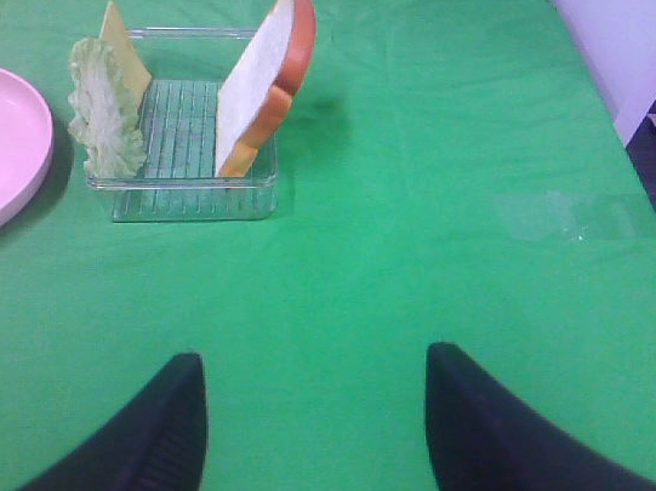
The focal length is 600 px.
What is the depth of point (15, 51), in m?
0.581
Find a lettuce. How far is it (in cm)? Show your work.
Pixel: (104, 124)
Edge pixels: (88, 37), (113, 177)
Apparent size = √((113 - 88)² + (177 - 37)²) = 142 px
True size ≈ 9.7 cm
Distance = focal length · true size / apparent size = 600 · 9.7 / 142 = 41.0 cm
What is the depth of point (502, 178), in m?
0.506
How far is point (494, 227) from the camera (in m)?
0.471
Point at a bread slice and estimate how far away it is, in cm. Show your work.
Pixel: (263, 81)
Edge pixels: (214, 161), (312, 8)
Apparent size = √((312 - 214)² + (161 - 8)²) = 182 px
True size ≈ 13.9 cm
Distance = focal length · true size / apparent size = 600 · 13.9 / 182 = 45.8 cm
